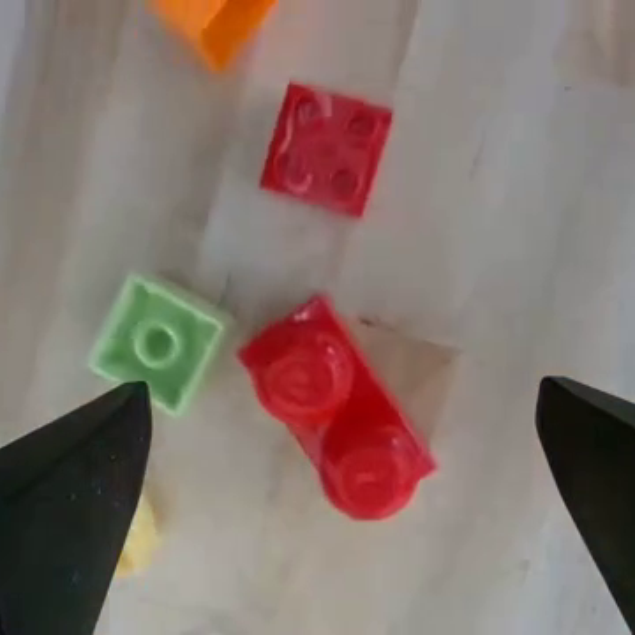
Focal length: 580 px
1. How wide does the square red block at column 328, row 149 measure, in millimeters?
31 mm
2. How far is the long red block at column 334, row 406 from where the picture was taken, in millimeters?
157 mm
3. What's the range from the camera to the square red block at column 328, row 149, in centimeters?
16.4 cm
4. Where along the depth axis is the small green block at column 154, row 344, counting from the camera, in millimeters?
172 mm
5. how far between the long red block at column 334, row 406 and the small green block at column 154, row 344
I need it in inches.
2.3 in
